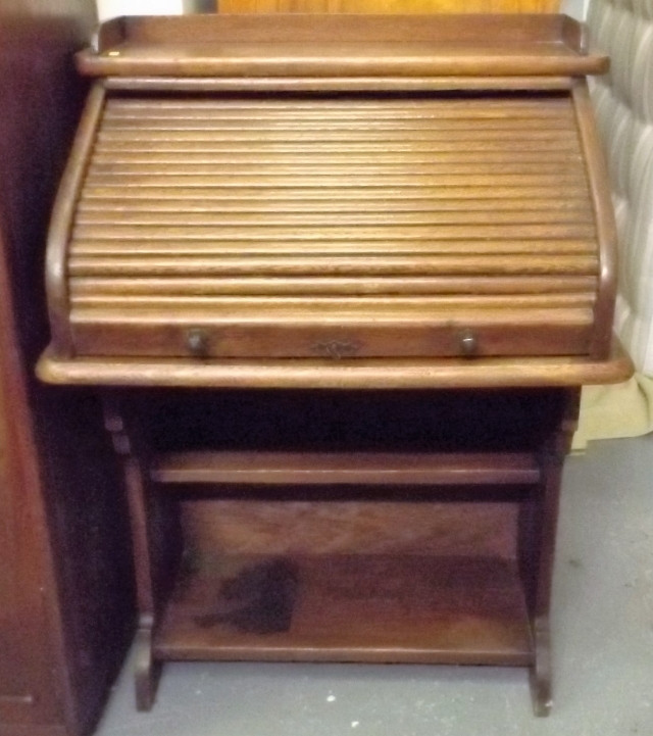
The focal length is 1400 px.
Lengthwise, the shelf panel located at <346, 470> comes in at around 2 ft.
The longest visible dimension of the lower shelf is 2 ft.
The wooden cabinet located at <340, 322> measures 3 ft across.
The straight-line distance between the lower shelf located at <350, 610> and the shelf panel located at <346, 470> is 1 ft.
In this photo, of the wooden cabinet located at <340, 322> and the shelf panel located at <346, 470>, the more distant one is the shelf panel.
